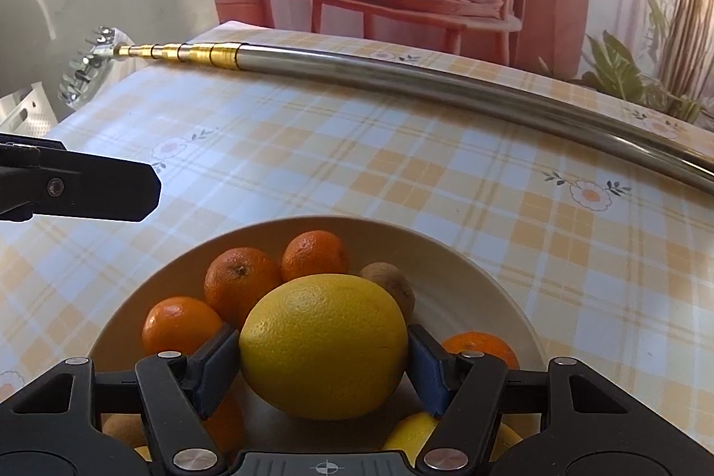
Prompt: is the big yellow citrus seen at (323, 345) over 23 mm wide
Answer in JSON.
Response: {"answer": true}

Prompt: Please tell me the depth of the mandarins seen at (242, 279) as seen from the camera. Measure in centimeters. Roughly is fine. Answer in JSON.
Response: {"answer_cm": 18}

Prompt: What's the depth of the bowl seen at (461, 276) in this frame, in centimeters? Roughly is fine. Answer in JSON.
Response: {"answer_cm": 18}

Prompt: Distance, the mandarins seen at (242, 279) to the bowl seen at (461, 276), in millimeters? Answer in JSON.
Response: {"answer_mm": 98}

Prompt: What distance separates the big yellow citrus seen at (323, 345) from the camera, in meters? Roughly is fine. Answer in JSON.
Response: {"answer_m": 0.11}

